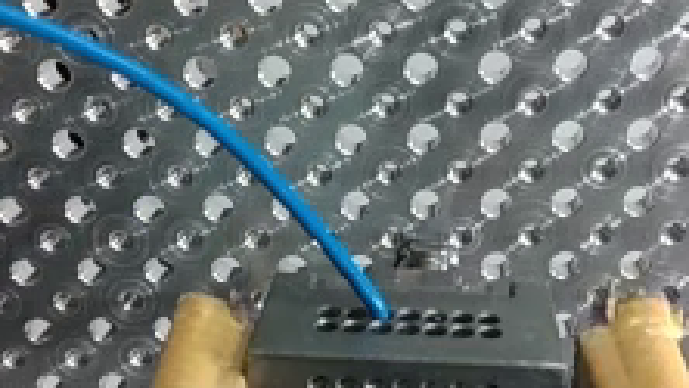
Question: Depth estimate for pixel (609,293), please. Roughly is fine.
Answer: 269 millimetres

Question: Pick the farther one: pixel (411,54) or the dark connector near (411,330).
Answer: pixel (411,54)

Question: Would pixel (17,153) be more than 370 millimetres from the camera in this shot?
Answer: nope

